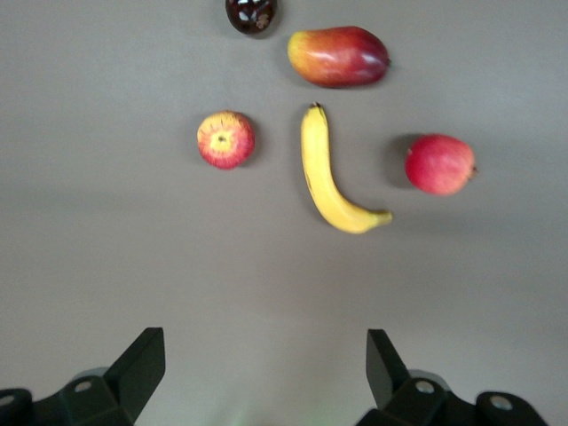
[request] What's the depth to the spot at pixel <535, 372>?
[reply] 56.4cm
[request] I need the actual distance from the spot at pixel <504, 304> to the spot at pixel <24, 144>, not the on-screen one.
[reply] 76.6cm
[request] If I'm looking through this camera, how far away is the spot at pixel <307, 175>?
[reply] 45.6cm
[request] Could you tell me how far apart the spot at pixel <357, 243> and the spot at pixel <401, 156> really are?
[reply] 14.1cm
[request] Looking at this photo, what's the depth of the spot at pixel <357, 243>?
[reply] 51.7cm
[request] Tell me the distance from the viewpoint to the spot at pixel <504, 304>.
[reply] 53.1cm
